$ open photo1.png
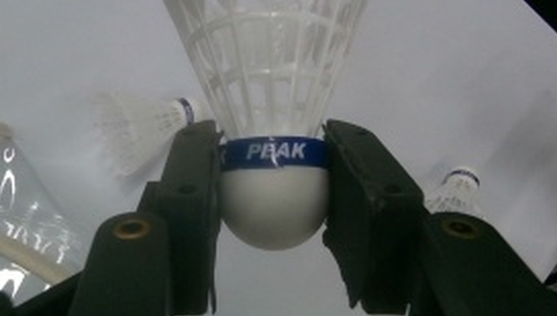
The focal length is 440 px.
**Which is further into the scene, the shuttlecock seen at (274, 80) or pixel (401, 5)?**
pixel (401, 5)

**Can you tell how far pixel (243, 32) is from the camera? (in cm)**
8.7

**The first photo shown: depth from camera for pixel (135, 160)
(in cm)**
31.1

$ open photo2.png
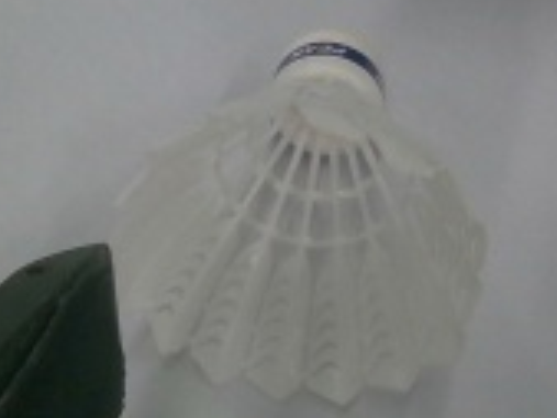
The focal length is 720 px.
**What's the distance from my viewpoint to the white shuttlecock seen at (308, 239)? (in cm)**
16.0

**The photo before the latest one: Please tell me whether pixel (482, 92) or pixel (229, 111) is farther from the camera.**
pixel (482, 92)

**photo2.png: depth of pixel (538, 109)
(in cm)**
19.9

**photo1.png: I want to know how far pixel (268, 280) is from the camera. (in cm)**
33.8

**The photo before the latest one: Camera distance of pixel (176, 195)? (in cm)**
7.5

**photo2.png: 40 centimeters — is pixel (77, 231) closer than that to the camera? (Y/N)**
Y.

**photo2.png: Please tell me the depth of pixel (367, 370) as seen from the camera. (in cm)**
14.5

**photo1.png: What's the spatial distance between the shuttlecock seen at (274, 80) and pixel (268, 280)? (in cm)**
26.9

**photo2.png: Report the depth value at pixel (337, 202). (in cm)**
16.6

